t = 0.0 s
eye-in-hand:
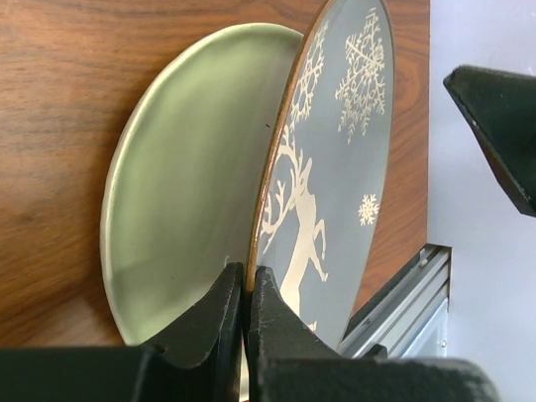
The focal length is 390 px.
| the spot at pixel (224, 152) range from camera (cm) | 20.3 |
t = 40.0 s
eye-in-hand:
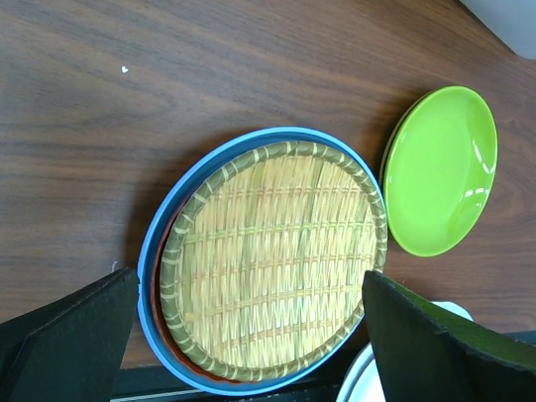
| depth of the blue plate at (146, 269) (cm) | 22.7 |
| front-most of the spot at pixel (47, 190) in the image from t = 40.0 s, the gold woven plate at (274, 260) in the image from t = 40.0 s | spot at pixel (47, 190) in the image from t = 40.0 s |
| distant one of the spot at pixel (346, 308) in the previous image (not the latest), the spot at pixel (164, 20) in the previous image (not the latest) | spot at pixel (346, 308) in the previous image (not the latest) |
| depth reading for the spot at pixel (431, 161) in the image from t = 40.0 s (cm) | 34.8 |
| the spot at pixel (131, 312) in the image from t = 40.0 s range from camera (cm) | 13.8 |
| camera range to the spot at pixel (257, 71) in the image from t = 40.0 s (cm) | 26.0 |
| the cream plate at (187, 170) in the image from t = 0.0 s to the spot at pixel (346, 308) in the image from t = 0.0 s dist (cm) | 14.8 |
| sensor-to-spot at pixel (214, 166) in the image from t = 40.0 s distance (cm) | 23.0 |
